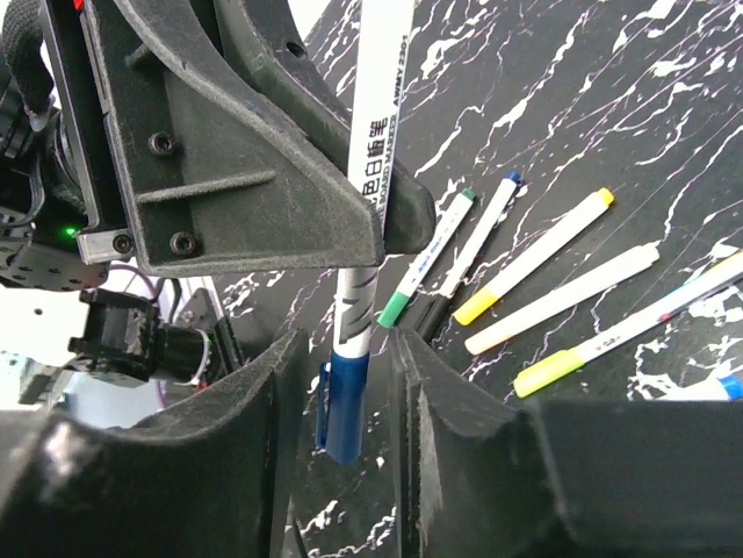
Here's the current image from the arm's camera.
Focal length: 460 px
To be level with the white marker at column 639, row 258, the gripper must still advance 8.4cm.
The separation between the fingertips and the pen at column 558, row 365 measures 16.1cm.
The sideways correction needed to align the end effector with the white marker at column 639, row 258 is 15.6cm to the right.
